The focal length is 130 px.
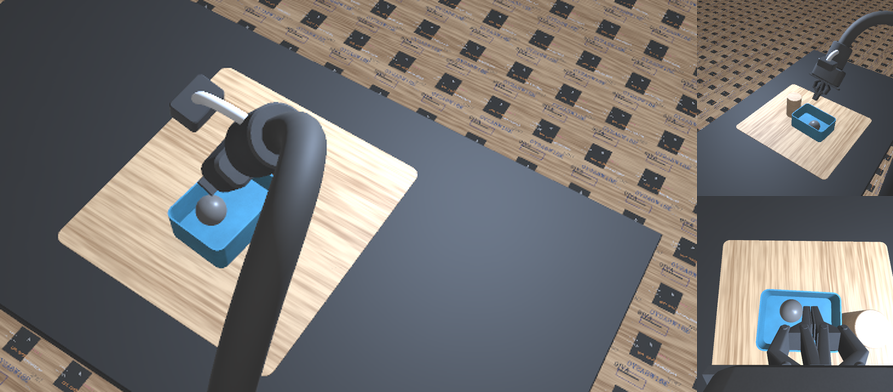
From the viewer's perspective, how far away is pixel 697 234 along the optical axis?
286mm

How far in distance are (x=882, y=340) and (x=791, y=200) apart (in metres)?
0.356

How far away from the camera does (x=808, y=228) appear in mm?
303

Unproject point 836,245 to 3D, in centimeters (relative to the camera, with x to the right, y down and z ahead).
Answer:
(9.8, -11.2, 29.5)

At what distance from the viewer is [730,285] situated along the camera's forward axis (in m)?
0.264

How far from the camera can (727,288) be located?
0.263m

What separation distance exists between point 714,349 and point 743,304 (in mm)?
95

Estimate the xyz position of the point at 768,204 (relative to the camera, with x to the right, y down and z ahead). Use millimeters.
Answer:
(-65, -219, 311)

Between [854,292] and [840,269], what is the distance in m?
0.061

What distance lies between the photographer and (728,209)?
0.303 metres

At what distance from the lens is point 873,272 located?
28.5cm

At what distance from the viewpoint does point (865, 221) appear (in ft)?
1.032

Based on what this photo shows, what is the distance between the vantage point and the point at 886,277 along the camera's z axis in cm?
28.4

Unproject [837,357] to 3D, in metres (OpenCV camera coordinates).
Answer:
(0.084, 0.125, 0.245)

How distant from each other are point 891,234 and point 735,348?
43.8 cm

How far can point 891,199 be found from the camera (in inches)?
13.12

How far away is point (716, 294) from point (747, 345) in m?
0.120
